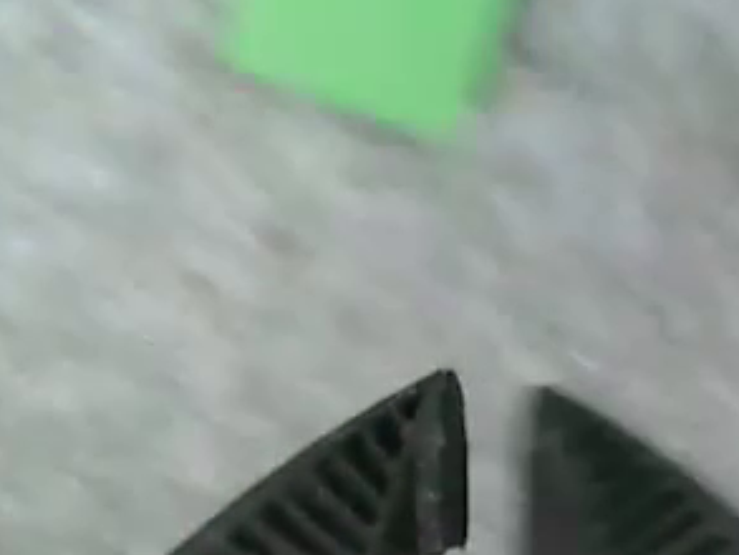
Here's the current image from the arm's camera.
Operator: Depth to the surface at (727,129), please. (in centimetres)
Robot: ~17 centimetres
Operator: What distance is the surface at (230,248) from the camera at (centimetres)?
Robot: ~18 centimetres
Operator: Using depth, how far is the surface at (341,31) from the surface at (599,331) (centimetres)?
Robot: ~6 centimetres
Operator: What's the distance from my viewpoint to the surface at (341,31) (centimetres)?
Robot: ~16 centimetres
